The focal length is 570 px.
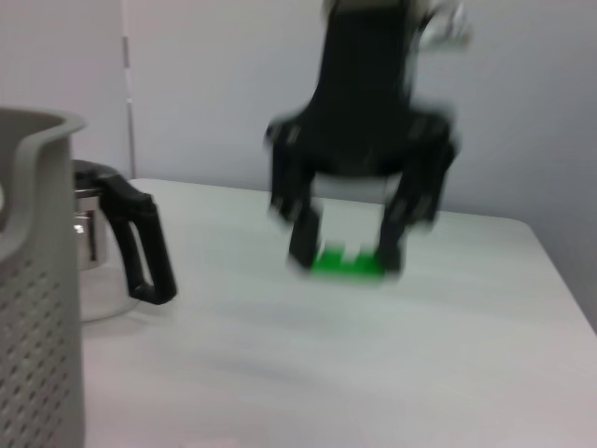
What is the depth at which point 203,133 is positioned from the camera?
2.825 ft

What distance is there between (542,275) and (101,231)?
0.466 metres

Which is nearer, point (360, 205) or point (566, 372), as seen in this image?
point (566, 372)

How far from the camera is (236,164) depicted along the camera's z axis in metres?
0.871

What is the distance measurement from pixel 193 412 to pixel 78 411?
0.085 meters

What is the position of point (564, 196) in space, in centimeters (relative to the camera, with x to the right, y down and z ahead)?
(39.0, -4.5, 82.2)

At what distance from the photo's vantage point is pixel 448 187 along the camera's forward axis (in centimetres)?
84.0

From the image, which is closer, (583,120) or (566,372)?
(566,372)

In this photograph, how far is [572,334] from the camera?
51.5 cm

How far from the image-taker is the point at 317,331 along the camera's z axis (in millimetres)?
488

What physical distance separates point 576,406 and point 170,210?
0.526 metres

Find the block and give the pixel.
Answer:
(337, 266)

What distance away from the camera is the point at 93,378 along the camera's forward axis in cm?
40.8

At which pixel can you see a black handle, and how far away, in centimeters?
[124,236], 46.5 centimeters

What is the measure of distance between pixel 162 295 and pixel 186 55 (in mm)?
470

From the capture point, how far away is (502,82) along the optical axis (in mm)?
779

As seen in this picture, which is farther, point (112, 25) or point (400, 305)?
point (112, 25)

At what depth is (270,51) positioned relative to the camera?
0.804 meters

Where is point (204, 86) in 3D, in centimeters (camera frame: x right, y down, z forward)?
(-12.8, -20.8, 83.5)
